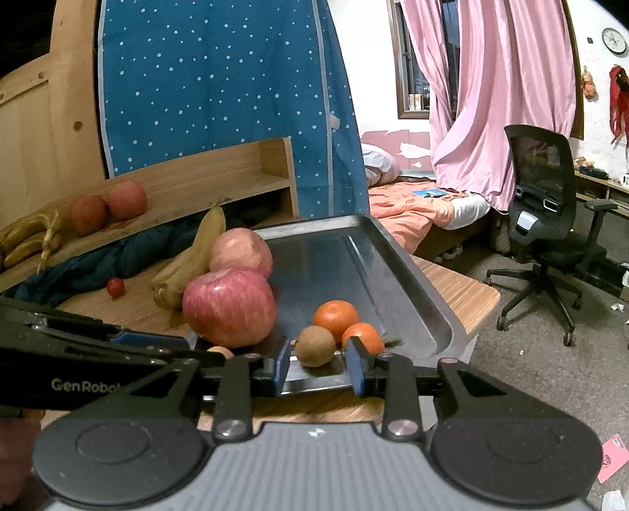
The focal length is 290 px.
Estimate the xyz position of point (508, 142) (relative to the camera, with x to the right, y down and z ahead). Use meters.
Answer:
(0.950, -0.646, 1.104)

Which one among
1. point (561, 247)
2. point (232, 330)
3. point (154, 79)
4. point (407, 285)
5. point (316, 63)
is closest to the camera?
point (232, 330)

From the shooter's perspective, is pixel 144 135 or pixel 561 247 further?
pixel 561 247

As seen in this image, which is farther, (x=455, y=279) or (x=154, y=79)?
(x=154, y=79)

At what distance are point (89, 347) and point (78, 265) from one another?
1.121 ft

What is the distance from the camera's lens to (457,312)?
0.23m

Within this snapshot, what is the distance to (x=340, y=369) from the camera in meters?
0.19

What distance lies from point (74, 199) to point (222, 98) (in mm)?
318

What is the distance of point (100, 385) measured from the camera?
7.2 centimetres

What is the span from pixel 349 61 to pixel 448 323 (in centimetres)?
310.5

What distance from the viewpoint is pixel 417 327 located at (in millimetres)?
216

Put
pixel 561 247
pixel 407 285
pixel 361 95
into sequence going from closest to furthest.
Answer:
pixel 407 285, pixel 561 247, pixel 361 95

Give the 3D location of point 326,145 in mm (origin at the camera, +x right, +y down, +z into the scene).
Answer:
(19, -261, 554)

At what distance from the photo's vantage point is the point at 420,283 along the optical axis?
0.805 feet

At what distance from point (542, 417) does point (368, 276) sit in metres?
0.25

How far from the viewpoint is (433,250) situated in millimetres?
1591

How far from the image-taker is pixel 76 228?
0.33 meters

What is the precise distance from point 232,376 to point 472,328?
196 millimetres

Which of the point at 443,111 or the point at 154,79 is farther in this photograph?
the point at 443,111

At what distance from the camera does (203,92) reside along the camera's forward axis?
1.408 feet

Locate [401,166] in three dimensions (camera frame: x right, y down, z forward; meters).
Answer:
(0.840, -1.054, 2.669)

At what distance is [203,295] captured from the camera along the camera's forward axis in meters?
0.19
